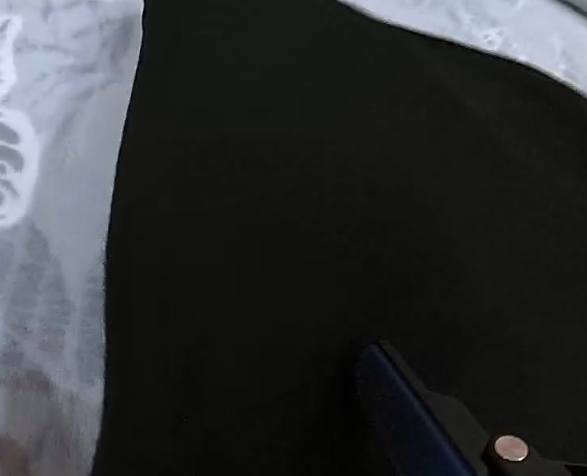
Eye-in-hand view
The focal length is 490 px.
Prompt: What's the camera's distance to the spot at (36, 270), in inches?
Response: It's about 5.5 inches away.

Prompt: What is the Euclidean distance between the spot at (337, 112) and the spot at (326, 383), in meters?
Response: It's about 0.087 meters.

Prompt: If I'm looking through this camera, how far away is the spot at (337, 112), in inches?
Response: 6.3 inches from the camera.

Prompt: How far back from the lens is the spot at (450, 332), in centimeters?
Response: About 14.2 centimeters from the camera.

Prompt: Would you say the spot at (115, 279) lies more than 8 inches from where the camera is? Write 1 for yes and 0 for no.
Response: 0

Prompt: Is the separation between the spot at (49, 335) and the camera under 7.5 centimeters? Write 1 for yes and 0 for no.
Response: 0

